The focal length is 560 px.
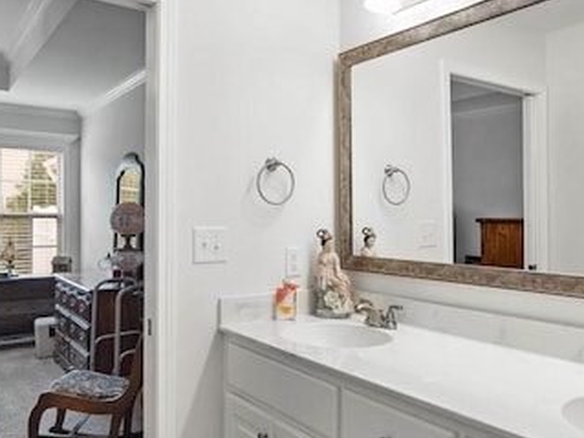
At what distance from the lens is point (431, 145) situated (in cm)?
201

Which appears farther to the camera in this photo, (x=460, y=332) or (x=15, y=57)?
(x=15, y=57)

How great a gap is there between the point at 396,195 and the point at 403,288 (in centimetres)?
36

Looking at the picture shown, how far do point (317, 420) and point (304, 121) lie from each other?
47.1 inches

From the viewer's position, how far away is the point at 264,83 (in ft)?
7.12

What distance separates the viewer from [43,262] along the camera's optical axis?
20.7 ft

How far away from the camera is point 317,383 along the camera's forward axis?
158cm

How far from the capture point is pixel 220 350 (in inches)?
82.0

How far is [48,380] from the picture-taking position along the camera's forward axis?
15.0ft

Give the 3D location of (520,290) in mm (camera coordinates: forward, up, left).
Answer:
(1653, -221, -711)

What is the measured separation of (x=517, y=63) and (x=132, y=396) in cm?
236

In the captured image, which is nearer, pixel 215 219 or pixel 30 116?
pixel 215 219

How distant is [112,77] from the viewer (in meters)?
4.83

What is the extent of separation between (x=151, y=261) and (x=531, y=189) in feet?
4.25

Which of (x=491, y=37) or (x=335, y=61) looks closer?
(x=491, y=37)

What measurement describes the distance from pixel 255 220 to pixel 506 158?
3.12 ft

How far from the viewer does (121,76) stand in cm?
478

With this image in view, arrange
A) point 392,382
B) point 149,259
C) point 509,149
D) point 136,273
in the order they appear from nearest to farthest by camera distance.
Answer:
1. point 392,382
2. point 509,149
3. point 149,259
4. point 136,273

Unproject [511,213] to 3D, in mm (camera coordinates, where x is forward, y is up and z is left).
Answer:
(1721, 18, -710)

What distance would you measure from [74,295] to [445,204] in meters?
3.37

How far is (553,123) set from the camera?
1.56 meters

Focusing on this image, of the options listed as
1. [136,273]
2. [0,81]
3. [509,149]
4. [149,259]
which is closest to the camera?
[509,149]

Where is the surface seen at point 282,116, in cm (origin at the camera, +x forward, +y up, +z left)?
(222, 41, 3)
